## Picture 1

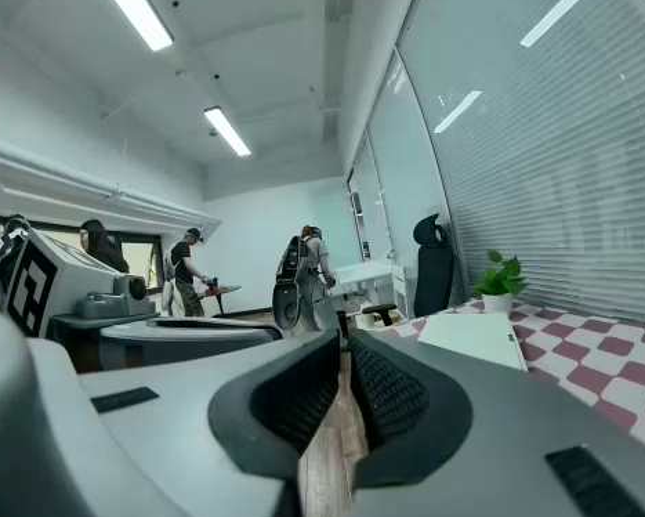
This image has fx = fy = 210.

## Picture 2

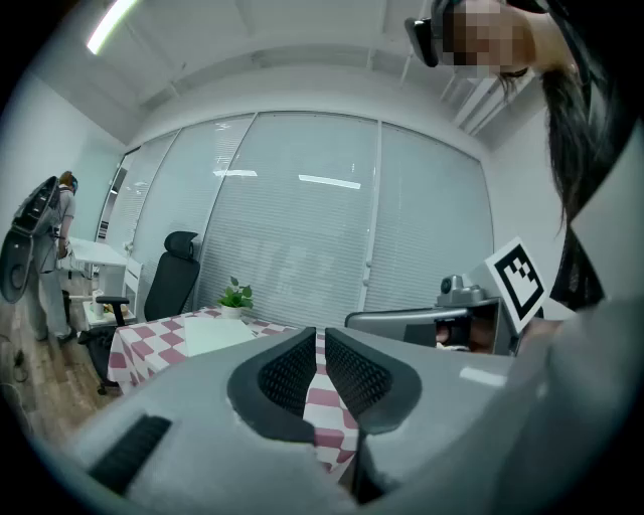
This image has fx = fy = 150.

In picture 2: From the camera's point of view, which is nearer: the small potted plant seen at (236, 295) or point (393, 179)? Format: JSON {"result": "small potted plant seen at (236, 295)"}
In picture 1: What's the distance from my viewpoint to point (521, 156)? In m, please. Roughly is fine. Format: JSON {"result_m": 0.48}
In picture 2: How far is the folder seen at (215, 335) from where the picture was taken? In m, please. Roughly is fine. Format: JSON {"result_m": 0.41}
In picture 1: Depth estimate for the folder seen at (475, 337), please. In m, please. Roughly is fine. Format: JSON {"result_m": 0.43}
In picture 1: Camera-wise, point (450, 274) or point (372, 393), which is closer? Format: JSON {"result": "point (372, 393)"}
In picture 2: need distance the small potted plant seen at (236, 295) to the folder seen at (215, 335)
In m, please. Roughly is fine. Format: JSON {"result_m": 0.28}
